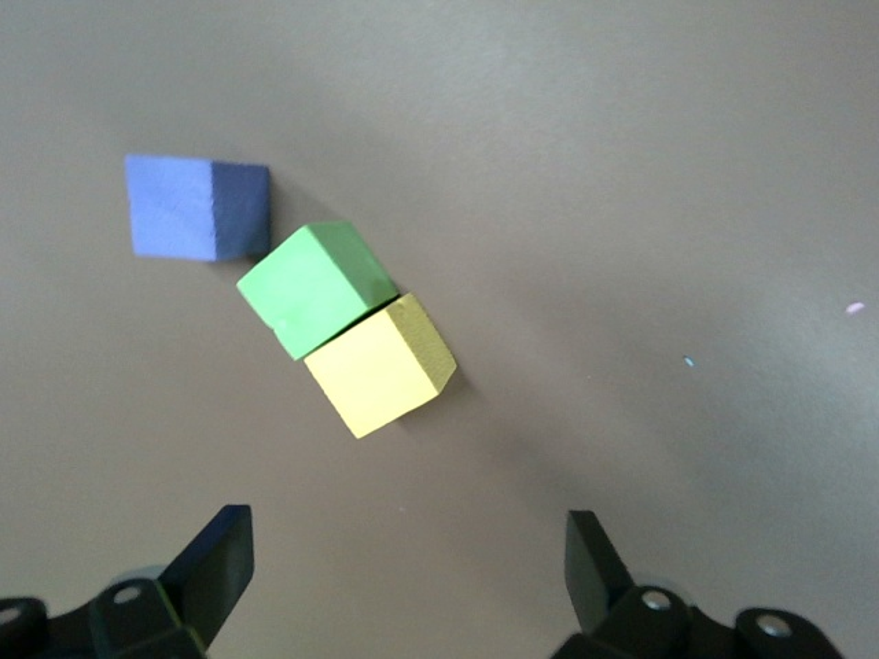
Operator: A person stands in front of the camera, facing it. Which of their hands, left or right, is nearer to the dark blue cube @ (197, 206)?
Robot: Right
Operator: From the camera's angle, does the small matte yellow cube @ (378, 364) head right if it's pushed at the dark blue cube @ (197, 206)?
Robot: No
